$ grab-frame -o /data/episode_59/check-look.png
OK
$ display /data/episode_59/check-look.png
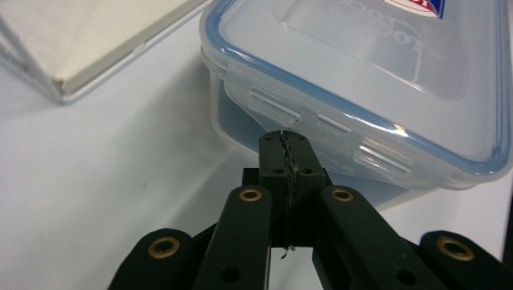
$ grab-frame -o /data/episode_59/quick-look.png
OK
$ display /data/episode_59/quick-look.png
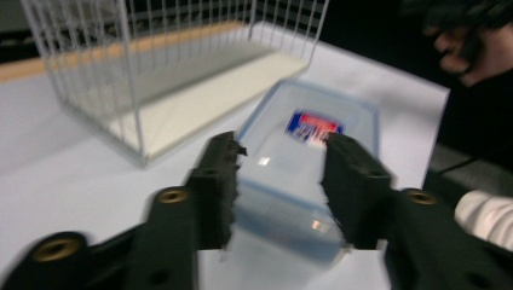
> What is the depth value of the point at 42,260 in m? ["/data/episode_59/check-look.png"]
Somewhere near 0.111 meters.
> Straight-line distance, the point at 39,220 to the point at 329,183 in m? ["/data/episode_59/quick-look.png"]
The distance is about 0.235 meters.
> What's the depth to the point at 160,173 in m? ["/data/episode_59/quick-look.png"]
Its depth is about 0.267 meters.
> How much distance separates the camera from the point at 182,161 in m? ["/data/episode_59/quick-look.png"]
I'd say 0.284 meters.
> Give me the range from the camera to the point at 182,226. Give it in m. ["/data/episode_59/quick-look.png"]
Depth: 0.061 meters.
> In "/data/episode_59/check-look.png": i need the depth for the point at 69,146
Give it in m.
Roughly 0.135 meters.
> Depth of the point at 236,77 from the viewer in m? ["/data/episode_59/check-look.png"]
Estimated at 0.098 meters.
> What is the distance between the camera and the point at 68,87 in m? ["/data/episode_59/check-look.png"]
Estimated at 0.141 meters.
